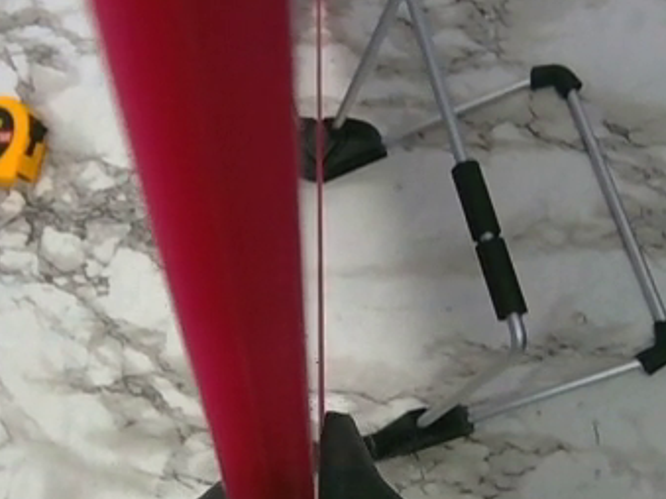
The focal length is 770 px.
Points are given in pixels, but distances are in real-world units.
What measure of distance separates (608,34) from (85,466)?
35.5 cm

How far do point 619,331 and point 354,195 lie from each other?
0.492ft

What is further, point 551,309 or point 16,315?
point 16,315

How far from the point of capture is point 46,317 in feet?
1.51

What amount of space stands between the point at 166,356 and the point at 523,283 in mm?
195

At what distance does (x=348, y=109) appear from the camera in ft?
1.40

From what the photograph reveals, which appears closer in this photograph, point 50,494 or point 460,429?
point 460,429

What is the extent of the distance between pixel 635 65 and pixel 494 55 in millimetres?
70

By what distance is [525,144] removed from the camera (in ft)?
1.26

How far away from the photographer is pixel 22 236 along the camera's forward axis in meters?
0.49

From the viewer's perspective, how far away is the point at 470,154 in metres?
0.39

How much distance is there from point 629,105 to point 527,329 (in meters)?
0.12

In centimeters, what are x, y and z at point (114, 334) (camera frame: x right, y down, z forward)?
(-12.4, 4.9, 43.9)

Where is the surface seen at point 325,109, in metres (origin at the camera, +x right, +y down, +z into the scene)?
(-0.004, -0.076, 0.433)

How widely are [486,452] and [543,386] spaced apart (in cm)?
4.0

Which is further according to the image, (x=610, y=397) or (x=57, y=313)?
(x=57, y=313)

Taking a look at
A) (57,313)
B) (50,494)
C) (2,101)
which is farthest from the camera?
(2,101)

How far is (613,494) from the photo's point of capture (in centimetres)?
31.7

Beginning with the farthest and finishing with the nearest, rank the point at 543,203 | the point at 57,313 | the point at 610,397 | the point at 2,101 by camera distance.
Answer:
the point at 2,101 → the point at 57,313 → the point at 543,203 → the point at 610,397

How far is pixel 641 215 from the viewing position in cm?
35.1

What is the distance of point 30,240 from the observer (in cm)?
48.4

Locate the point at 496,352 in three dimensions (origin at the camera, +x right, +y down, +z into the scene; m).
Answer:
(0.076, 0.048, 0.356)

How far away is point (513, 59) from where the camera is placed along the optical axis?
15.76 inches
